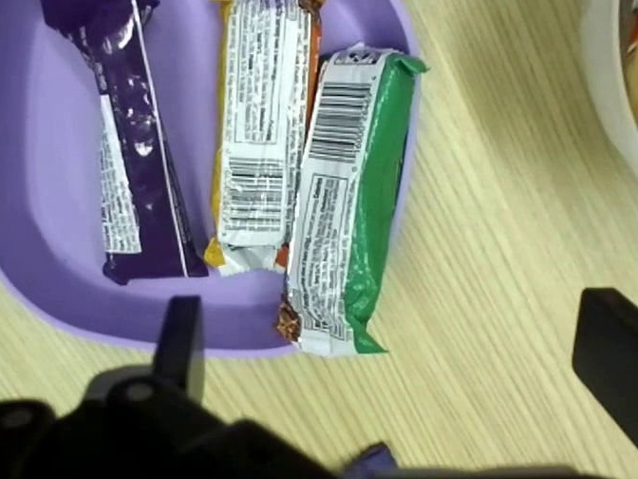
(1) Could you work out the distance between the purple plate @ column 44, row 145 and the purple-wrapped bar @ column 134, row 125?
Solution: I get 61 millimeters.
(2) Depth to the green bar @ column 344, row 201, please.
Solution: 277 millimeters.
(3) How far back from the lens is the purple plate @ column 44, row 145?
Solution: Maybe 309 millimeters.
(4) i need the depth for the yellow-orange bar @ column 258, row 117
Solution: Looks like 285 millimeters.
(5) How far is the purple-wrapped bar @ column 134, row 125 from me, looking through this camera?
Solution: That's 275 millimeters.
